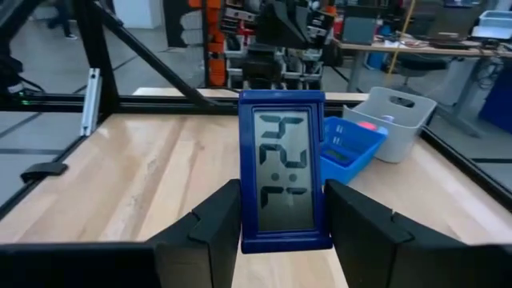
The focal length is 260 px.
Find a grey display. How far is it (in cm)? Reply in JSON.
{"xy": [282, 126], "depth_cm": 9.7}
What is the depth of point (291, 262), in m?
0.299
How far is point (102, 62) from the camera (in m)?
0.556
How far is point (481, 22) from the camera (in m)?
2.155
